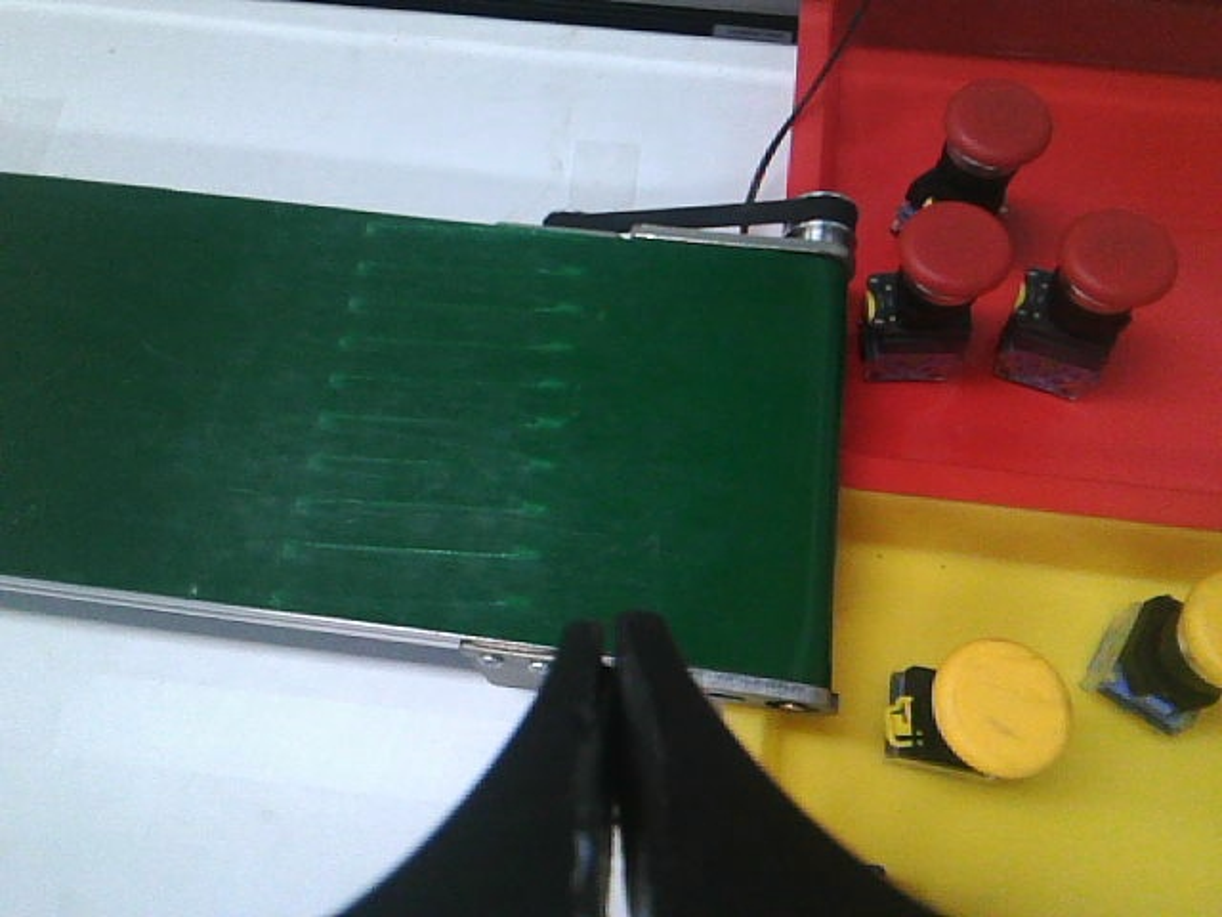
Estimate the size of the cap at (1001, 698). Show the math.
Actual size ≈ 3.7 cm
Endpoints: (1001, 640), (1001, 776)
Apparent size = 776 - 640 = 136 px
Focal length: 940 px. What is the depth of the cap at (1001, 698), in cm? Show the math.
Depth = focal length × actual size / apparent size = 940 × 3.7 / 136 = 25.6 cm
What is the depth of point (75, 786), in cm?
33.6
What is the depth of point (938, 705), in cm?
26.6
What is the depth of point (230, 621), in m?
0.294
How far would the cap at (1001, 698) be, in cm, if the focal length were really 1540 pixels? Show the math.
Depth = focal length × actual size / apparent size = 1540 × 3.7 / 136 = 41.9 cm
